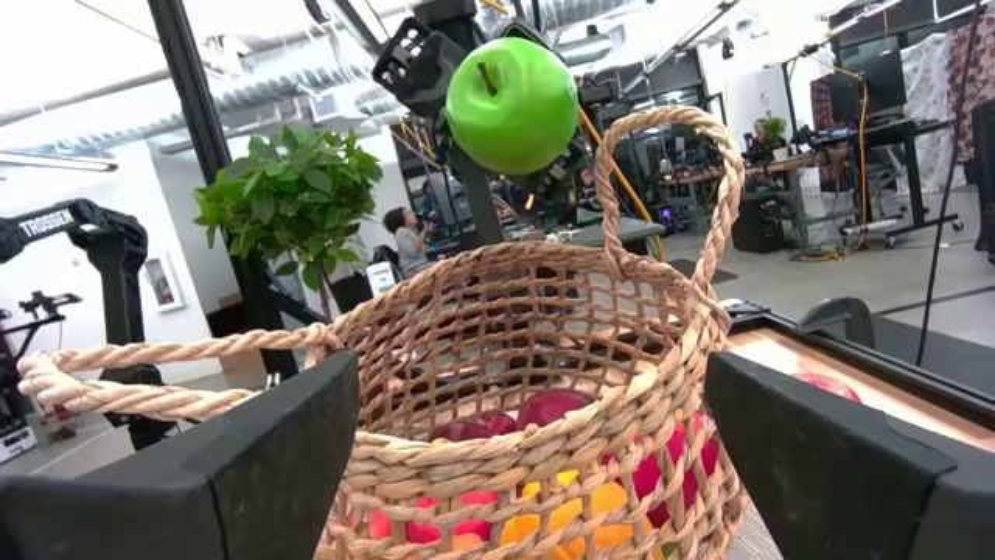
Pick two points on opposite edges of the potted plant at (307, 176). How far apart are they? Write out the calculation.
Actual span ≈ 17.7 cm
Edges: (261, 254), (333, 132)
Span in the image = √((333 − 261)² + (254 − 132)²) = 142 px
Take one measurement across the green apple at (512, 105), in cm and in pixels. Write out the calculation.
Actual span ≈ 8.3 cm
Edges: (466, 152), (558, 60)
Span in the image = √((558 − 466)² + (152 − 60)²) = 130 px
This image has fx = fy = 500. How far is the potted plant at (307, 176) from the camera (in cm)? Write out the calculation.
Depth = focal length × actual span / span in the image = 500 × 17.7 / 142 = 62.3 cm
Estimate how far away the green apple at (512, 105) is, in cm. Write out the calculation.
Depth = focal length × actual span / span in the image = 500 × 8.3 / 130 = 31.9 cm
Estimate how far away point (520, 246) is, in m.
0.44
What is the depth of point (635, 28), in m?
5.25
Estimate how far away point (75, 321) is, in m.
4.59
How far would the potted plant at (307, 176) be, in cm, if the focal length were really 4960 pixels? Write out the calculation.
Depth = focal length × actual span / span in the image = 4960 × 17.7 / 142 = 618.3 cm
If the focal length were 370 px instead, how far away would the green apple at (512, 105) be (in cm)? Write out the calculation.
Depth = focal length × actual span / span in the image = 370 × 8.3 / 130 = 23.6 cm
